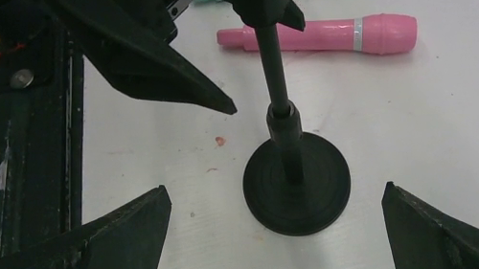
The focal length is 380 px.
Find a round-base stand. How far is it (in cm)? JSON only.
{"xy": [289, 209], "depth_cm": 37.2}
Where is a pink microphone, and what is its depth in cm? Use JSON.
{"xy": [382, 33], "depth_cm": 41.8}
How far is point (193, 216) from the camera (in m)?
0.39
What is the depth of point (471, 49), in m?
0.45
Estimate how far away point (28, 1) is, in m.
0.47
